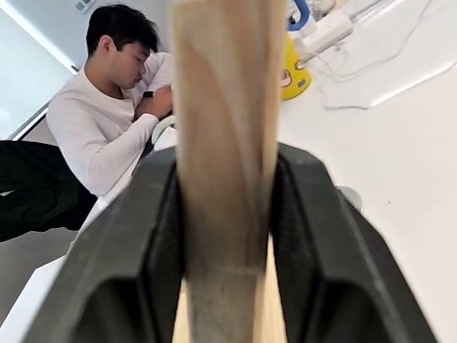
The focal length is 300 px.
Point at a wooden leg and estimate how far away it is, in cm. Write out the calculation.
Location: (228, 34)
Edges: (178, 172), (273, 174)
Apparent span = √((273 - 178)² + (174 - 172)²) = 95 px
Actual span ≈ 2.2 cm
Distance from the camera = focal length · actual span / apparent span = 300 · 2.2 / 95 = 6.9 cm
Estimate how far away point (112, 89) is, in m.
1.080
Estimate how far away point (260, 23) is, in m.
0.063
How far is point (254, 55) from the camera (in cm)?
6.4
